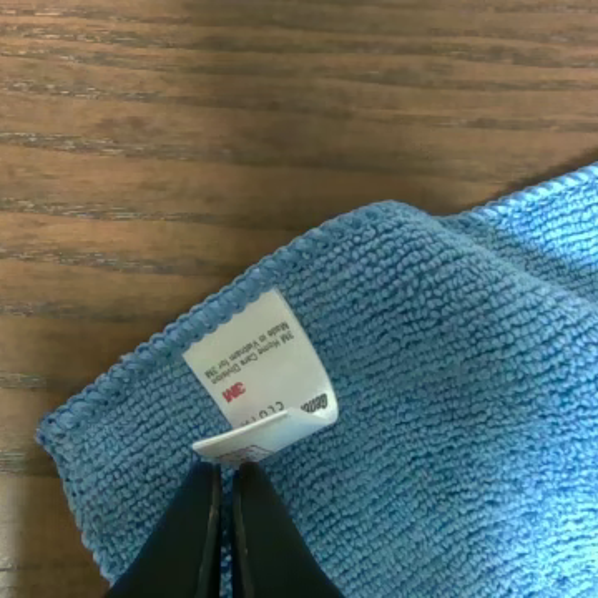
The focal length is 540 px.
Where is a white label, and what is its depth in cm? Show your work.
Position in the image: (254, 362)
Opposite edges: (218, 327), (279, 449)
Apparent span = sqrt((279 - 218)**2 + (449 - 327)**2) = 136 px
Real span ~ 2.4 cm
Distance from the camera = focal length * real span / apparent span = 540 * 2.4 / 136 = 9.5 cm
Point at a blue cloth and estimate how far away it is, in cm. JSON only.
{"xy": [527, 467], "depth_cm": 9.6}
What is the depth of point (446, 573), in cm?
9.6
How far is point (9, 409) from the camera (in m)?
0.096
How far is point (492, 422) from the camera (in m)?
0.097
